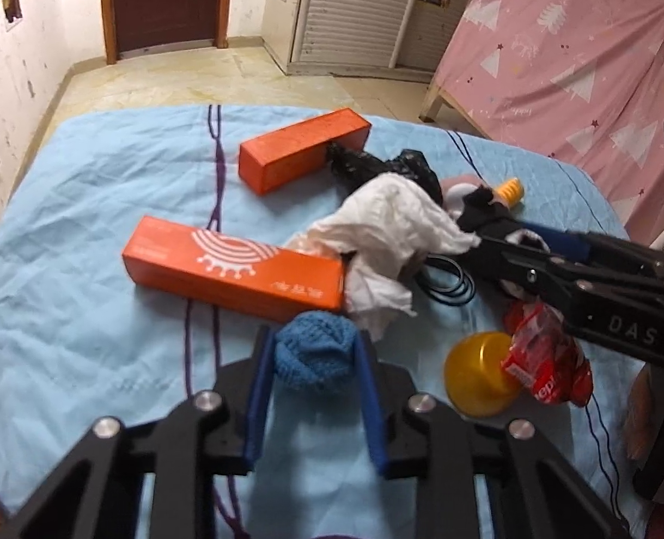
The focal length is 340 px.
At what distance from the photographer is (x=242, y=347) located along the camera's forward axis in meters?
0.134

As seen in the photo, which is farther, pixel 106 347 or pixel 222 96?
pixel 222 96

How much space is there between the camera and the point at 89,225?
0.144 meters

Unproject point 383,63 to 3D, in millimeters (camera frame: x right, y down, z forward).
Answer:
(377, -1431, 2015)

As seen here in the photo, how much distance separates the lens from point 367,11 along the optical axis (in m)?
1.620

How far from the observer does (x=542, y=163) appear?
1.008 ft

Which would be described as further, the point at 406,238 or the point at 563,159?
the point at 563,159

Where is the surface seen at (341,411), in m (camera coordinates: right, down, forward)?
(0.004, 0.058, 0.128)

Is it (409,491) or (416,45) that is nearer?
(409,491)

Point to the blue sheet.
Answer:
(63, 272)

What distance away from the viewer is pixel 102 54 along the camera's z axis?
1.589 m

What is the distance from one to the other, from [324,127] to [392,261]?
0.356 ft

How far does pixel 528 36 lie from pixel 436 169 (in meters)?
1.560

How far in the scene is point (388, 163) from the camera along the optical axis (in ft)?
0.546

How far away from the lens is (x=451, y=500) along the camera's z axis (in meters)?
0.048

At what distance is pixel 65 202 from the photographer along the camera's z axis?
145 mm

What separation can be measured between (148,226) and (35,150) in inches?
69.09

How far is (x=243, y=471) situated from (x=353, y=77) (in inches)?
93.15

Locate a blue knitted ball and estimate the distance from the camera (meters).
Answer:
(316, 356), 0.109 meters
